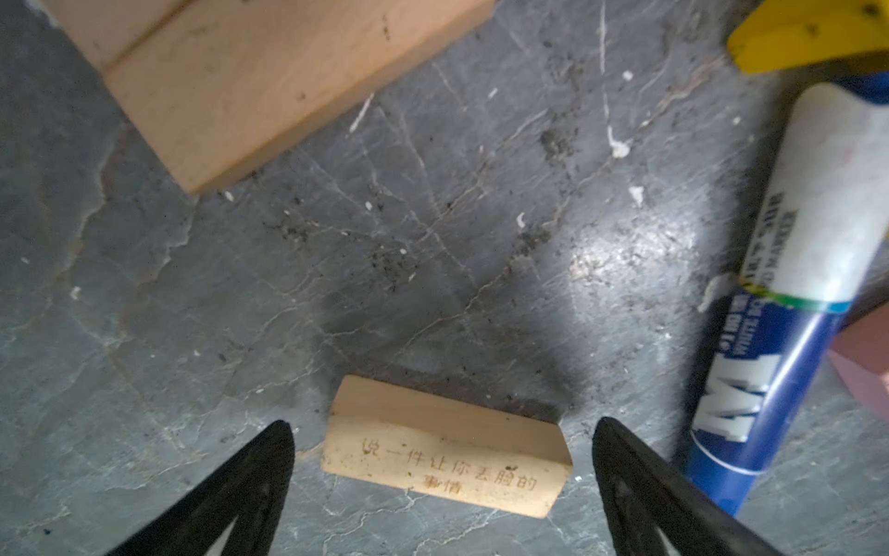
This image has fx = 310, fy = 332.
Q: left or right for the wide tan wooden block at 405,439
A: Left.
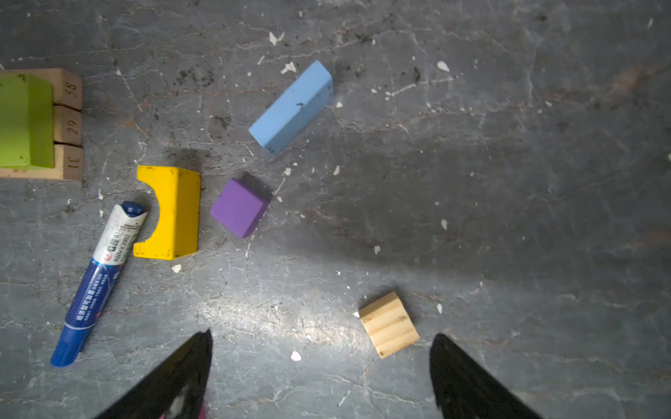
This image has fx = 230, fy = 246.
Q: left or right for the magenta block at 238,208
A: Left.
